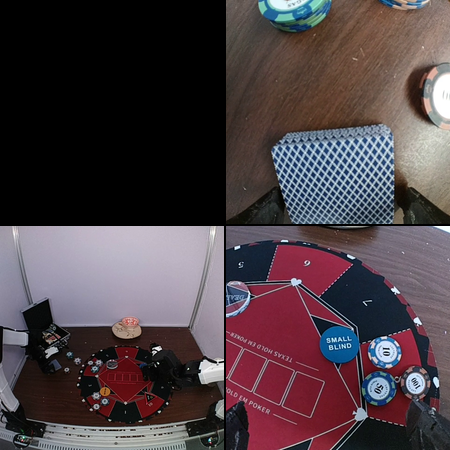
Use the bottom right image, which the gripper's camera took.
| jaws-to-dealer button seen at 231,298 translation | Left: 0.14 meters, up: 0.01 meters and forward: 0.18 meters |
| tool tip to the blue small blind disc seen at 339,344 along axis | 0.13 meters |
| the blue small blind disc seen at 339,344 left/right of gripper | Right |
